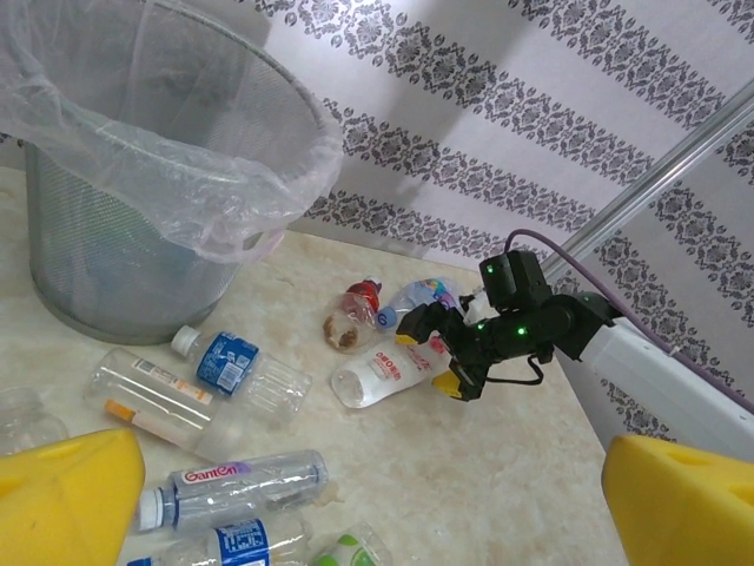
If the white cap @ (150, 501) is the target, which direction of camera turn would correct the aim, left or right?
left
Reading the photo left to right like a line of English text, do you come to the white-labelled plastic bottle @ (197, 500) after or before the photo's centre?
before
